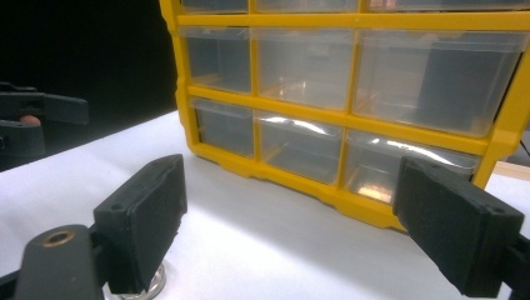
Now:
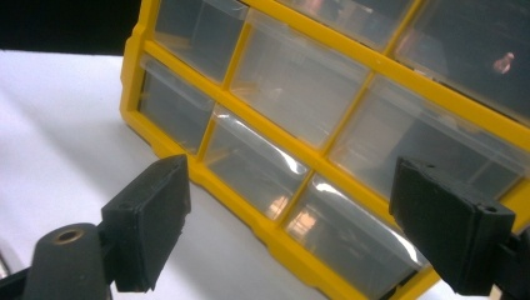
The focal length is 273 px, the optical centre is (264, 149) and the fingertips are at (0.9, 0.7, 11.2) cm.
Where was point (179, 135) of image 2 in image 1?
[237, 148]
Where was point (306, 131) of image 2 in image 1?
[330, 101]
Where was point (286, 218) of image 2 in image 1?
[342, 177]
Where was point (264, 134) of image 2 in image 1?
[297, 116]
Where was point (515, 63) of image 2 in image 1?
out of view
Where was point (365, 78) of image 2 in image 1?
[353, 37]
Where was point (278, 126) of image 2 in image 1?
[306, 106]
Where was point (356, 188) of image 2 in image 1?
[392, 128]
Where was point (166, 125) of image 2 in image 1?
[225, 144]
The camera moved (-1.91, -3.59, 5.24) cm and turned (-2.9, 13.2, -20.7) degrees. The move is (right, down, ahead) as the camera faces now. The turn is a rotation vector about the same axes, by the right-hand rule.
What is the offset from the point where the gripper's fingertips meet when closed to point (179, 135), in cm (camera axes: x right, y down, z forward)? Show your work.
Same point in image 1: (237, 148)
Lens distortion: small
Without the rotation = (237, 148) rotated by (2.9, -13.2, 20.7) degrees = (177, 112)
Disparity in y = 112 − 135 = -23 px
Pixels from centre = 112 − 149 = -37 px
Depth = (focal length × move down − pixels from centre × move ahead) / disparity = (273 × (-3.59) − (-37) × 5.24) / (-23) = (-980.07 − (-193.88)) / (-23) = -786.19 / (-23) = 34.2 cm
Right of the camera = (x − centre x) × depth / focal length = (179 − 264) × 34.2 / 273 = -10.6 cm
Down from the camera = (y − centre y) × depth / focal length = (135 − 149) × 34.2 / 273 = -1.8 cm
From the fingertips = (right, down, depth) − fingertips = (-10.6, -1.8, 34.2) − (0.9, 0.7, 11.2) = (-11.5, -2.5, 23.0) cm
Between the fingers? no
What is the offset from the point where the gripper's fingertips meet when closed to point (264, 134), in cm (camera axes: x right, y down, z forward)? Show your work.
Same point in image 1: (297, 116)
Lens distortion: small
Without the rotation = (297, 116) rotated by (2.9, -13.2, 20.7) degrees = (247, 105)
Disparity in y = 105 − 134 = -29 px
Pixels from centre = 105 − 149 = -44 px
Depth = (focal length × move down − pixels from centre × move ahead) / disparity = (273 × (-3.59) − (-44) × 5.24) / (-29) = (-980.07 − (-230.56)) / (-29) = -749.51 / (-29) = 25.8 cm
Right of the camera = (x − centre x) × depth / focal length = (264 − 264) × 25.8 / 273 = 0.0 cm
Down from the camera = (y − centre y) × depth / focal length = (134 − 149) × 25.8 / 273 = -1.4 cm
From the fingertips = (right, down, depth) − fingertips = (0.0, -1.4, 25.8) − (0.9, 0.7, 11.2) = (-0.9, -2.1, 14.6) cm
Between the fingers? no
